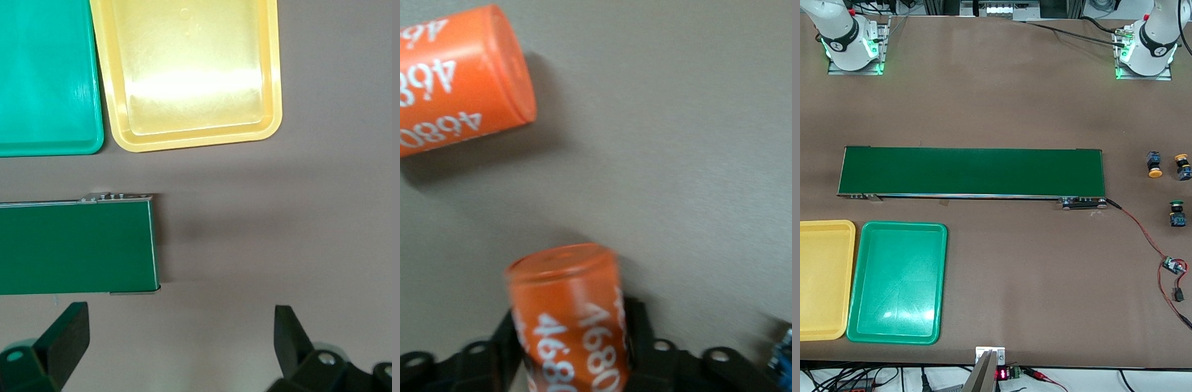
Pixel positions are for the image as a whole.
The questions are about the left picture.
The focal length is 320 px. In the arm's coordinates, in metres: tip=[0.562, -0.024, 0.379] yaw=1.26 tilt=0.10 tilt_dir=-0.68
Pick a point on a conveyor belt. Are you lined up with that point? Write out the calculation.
Conveyor belt: at (40, 245)
Spot straight below the gripper: (204, 186)
Gap right in the picture: about -0.258 m
Gap up in the picture: about -0.080 m
Picture right, in the arm's axes = (cos(yaw), sin(yaw)) = (cos(1.26), sin(1.26)) = (0.306, 0.952)
Picture up, in the arm's axes = (-sin(yaw), cos(yaw)) = (-0.952, 0.306)
Move = gap right * picture right + gap up * picture up = -0.258 * (0.306, 0.952) + (-0.080) * (-0.952, 0.306) = (-0.003, -0.270) m
Goal = tip + move = (0.562, -0.024) + (-0.003, -0.270) = (0.559, -0.294) m
Distance to move = sqrt((-0.003)^2 + (-0.270)^2) = 0.270 m
Lined up (within 0.02 m)? 0.270 >= 0.02, so no
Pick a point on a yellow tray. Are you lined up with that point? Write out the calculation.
Yellow tray: at (273, 81)
Spot straight below the gripper: (204, 186)
Gap right in the picture: about 0.108 m
Gap up in the picture: about 0.165 m
Picture right, in the arm's axes = (cos(yaw), sin(yaw)) = (cos(1.26), sin(1.26)) = (0.306, 0.952)
Picture up, in the arm's axes = (-sin(yaw), cos(yaw)) = (-0.952, 0.306)
Move = gap right * picture right + gap up * picture up = 0.108 * (0.306, 0.952) + 0.165 * (-0.952, 0.306) = (-0.124, 0.153) m
Goal = tip + move = (0.562, -0.024) + (-0.124, 0.153) = (0.438, 0.129) m
Distance to move = sqrt((-0.124)^2 + 0.153^2) = 0.197 m
Lined up (within 0.02 m)? 0.197 >= 0.02, so no
